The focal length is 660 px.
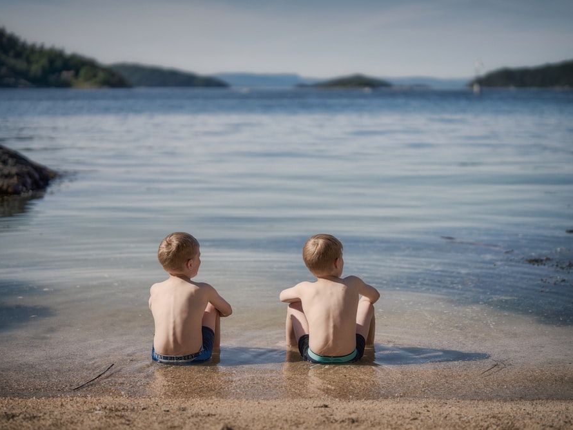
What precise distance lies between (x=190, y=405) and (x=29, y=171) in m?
11.7

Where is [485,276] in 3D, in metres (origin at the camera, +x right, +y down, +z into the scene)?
(2.15, 0.67, 7.09)

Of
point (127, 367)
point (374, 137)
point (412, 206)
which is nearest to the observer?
point (127, 367)

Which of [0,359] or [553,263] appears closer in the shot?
[0,359]

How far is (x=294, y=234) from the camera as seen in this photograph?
363 inches

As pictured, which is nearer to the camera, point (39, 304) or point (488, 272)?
point (39, 304)

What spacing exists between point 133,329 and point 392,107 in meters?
73.8

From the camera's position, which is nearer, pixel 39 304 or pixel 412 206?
pixel 39 304

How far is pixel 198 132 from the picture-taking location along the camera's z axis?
110ft

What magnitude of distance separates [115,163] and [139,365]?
50.2 feet

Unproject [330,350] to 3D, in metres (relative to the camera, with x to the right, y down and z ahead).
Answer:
(0.31, 0.95, 4.60)

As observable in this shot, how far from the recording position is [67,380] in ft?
14.3

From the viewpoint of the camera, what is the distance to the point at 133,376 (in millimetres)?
4415

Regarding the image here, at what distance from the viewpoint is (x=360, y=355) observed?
471 centimetres

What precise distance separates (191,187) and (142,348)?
9.29 m

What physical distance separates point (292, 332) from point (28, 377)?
6.11 ft

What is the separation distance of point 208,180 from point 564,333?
10789 mm

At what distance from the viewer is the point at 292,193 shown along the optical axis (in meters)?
13.2

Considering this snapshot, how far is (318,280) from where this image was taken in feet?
15.1

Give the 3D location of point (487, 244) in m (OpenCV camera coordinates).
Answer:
(2.62, 0.39, 8.53)

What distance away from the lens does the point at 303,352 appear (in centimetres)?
471

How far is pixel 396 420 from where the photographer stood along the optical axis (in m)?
3.43

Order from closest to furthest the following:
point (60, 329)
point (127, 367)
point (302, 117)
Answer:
1. point (127, 367)
2. point (60, 329)
3. point (302, 117)
